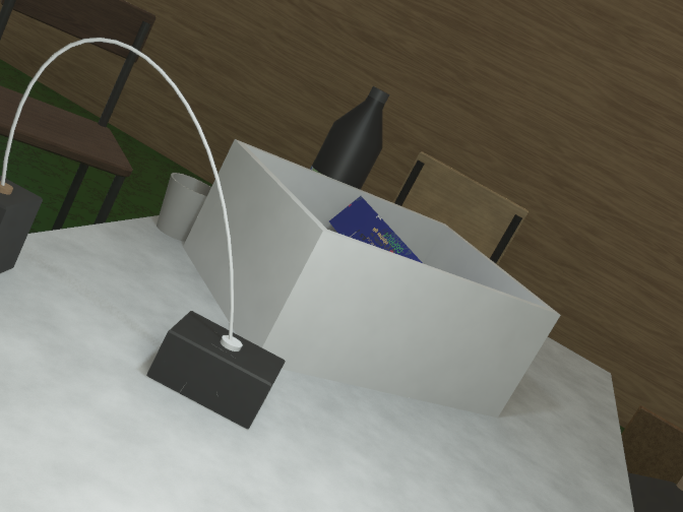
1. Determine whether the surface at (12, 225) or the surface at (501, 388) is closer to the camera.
the surface at (12, 225)
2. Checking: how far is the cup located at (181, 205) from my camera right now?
115.2cm
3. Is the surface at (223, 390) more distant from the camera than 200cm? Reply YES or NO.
NO
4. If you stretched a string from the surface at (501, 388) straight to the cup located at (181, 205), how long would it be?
50.9cm
